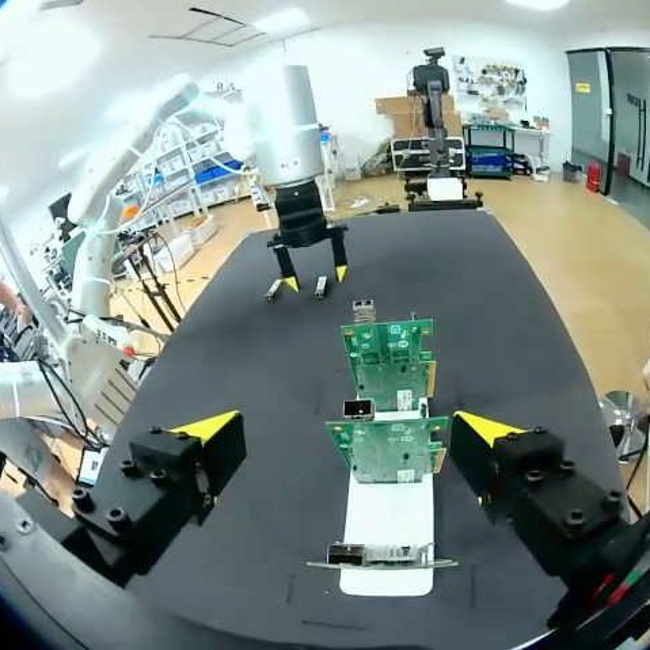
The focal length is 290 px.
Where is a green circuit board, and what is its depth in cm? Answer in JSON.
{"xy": [392, 365], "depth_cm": 22.2}
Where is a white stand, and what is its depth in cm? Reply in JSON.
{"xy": [386, 514], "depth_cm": 20.9}
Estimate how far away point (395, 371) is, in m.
0.23
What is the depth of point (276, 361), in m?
0.39
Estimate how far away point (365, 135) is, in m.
3.07
